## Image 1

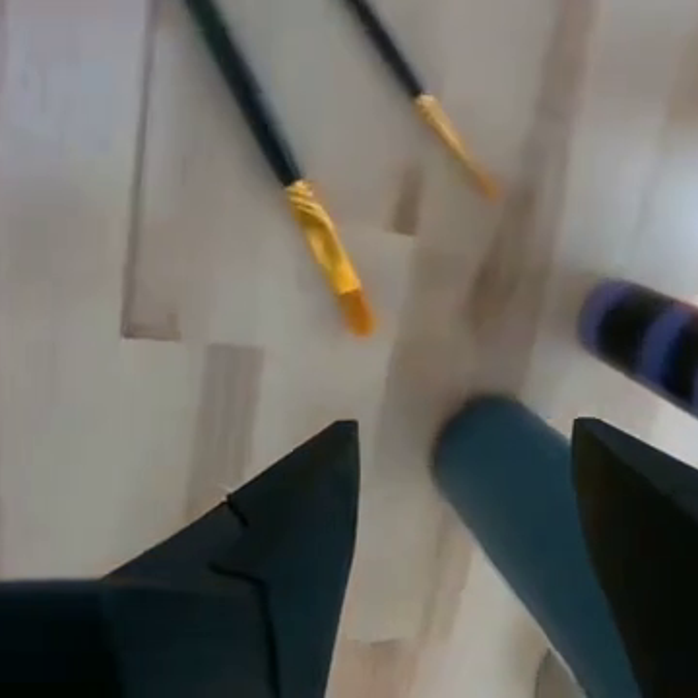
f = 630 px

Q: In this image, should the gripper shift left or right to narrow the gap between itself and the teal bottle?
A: right
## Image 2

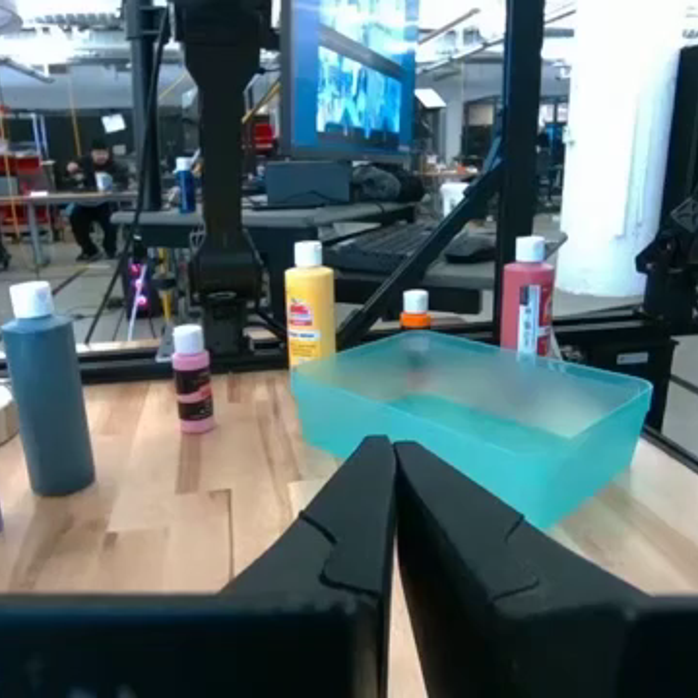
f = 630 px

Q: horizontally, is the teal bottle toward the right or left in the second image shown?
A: left
